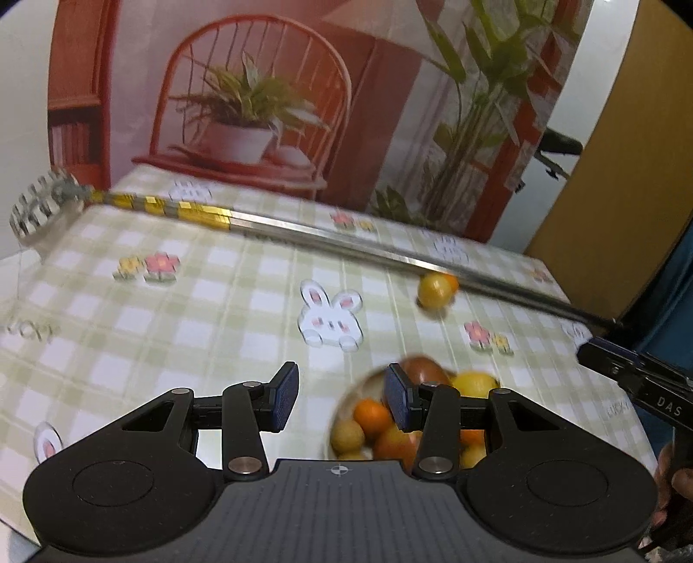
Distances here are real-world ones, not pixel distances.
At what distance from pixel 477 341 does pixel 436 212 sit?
48.3 cm

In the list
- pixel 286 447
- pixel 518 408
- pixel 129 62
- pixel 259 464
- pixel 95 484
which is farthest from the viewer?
pixel 129 62

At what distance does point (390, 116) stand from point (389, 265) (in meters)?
0.378

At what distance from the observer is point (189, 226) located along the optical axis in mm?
394

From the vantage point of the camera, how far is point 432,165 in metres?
0.699

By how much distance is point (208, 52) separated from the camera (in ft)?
1.509

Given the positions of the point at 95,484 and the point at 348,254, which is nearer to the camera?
the point at 95,484

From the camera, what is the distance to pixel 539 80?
541 mm

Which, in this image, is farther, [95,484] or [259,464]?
[259,464]

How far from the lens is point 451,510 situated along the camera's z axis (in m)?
0.046

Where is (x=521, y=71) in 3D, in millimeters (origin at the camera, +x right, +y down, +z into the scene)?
(422, -514, 529)

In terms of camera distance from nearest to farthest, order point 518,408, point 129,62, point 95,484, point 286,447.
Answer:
1. point 95,484
2. point 518,408
3. point 286,447
4. point 129,62

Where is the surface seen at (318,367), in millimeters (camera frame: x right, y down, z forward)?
(-20, 70, 297)

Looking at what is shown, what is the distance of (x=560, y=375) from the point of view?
38.3 centimetres

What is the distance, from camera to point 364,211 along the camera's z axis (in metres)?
0.773

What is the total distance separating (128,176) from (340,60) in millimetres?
454

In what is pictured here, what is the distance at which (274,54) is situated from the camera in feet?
1.608

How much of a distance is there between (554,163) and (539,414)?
3.597ft

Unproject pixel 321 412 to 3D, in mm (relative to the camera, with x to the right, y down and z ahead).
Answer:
(-16, 102, 262)

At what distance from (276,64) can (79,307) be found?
544 mm

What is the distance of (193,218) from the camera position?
39.5cm

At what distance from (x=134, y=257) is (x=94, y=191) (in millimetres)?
179

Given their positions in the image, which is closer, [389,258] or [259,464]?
[259,464]
